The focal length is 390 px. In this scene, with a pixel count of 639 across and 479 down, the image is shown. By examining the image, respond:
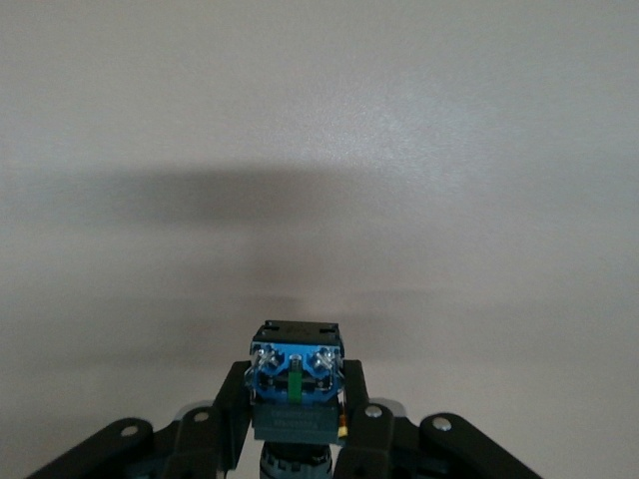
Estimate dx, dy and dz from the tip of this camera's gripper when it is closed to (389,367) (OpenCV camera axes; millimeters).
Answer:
(48, 9, 46)

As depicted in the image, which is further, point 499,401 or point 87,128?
point 499,401

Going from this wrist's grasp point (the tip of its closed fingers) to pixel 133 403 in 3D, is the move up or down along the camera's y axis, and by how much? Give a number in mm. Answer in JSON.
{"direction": "down", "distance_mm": 30}

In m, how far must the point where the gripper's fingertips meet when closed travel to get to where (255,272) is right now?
0.061

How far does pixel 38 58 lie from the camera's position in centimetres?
18.1

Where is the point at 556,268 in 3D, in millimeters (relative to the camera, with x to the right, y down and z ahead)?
(123, 15, 200)

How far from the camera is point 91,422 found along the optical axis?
21.4 centimetres

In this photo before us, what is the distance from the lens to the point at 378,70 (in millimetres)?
183

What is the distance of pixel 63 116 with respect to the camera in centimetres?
18.5

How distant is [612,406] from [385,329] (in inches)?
5.39

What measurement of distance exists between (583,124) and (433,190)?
79mm

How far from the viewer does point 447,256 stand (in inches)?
7.82

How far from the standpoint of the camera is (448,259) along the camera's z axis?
19.9 cm

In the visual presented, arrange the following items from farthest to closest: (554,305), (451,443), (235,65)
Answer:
(554,305) > (235,65) > (451,443)

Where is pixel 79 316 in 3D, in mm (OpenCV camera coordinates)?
(-129, 40, 203)

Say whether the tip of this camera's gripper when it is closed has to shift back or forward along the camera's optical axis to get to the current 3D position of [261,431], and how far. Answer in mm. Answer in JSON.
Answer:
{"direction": "back", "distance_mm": 28}

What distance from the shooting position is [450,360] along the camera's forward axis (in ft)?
0.685

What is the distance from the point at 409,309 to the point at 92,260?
0.167 m

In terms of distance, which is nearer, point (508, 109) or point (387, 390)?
point (508, 109)

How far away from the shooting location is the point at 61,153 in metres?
0.188

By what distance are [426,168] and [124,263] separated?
0.161 meters

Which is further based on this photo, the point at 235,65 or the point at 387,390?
the point at 387,390

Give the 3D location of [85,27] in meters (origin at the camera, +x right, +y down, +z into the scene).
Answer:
(-0.110, -0.100, 0.178)

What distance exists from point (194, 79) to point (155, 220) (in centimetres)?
7.1

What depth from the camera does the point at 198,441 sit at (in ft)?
0.333

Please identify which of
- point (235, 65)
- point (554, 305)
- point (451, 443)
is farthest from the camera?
point (554, 305)

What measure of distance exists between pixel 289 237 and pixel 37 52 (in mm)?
147
